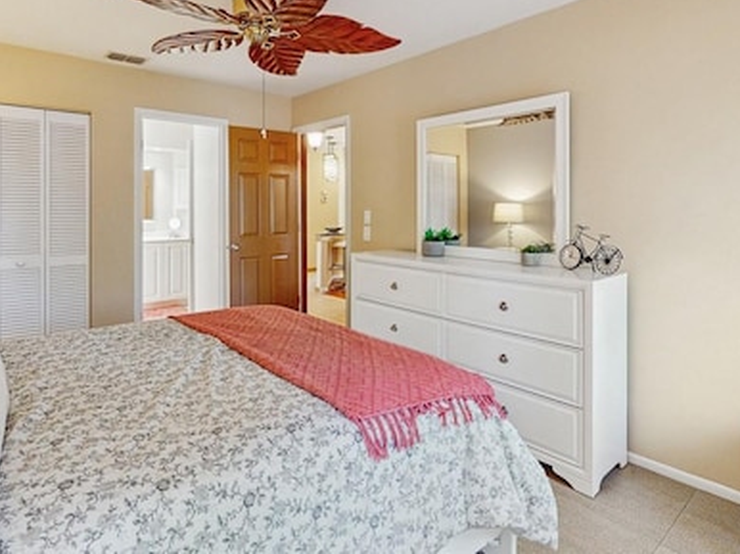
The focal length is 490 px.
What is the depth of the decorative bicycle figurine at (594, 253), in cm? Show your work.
Edge pixels: (558, 253), (623, 253)
Physical size ≈ 34.6 cm
Apparent size = 623 − 558 = 65 px
Depth = focal length × physical size / apparent size = 490 × 34.6 / 65 = 260.8 cm
